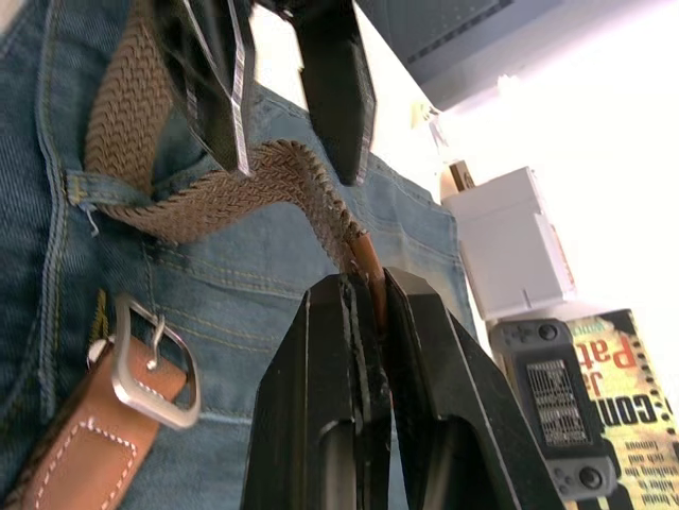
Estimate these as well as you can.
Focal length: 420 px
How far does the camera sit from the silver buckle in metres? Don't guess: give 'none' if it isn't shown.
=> 0.142 meters
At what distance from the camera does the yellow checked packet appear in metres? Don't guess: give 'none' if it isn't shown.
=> none
